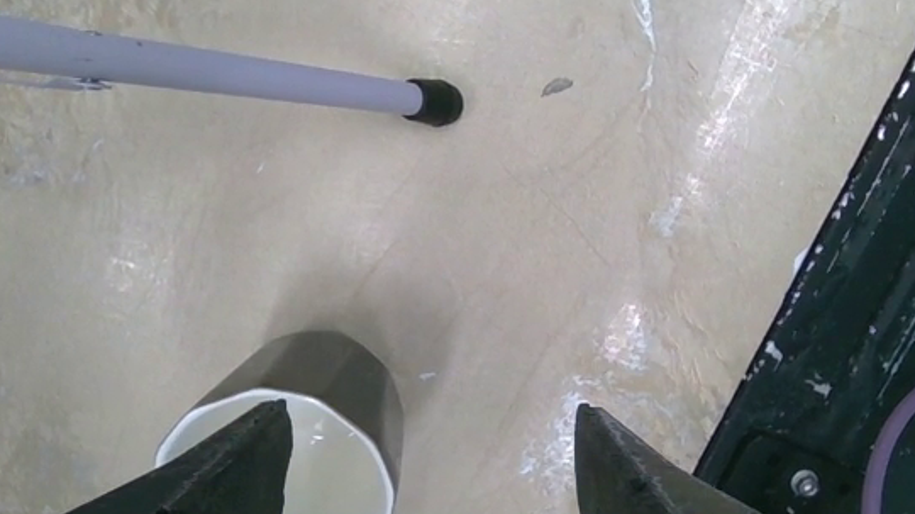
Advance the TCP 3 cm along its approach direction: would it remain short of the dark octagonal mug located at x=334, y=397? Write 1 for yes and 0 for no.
1
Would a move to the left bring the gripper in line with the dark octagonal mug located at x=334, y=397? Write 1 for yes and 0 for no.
1
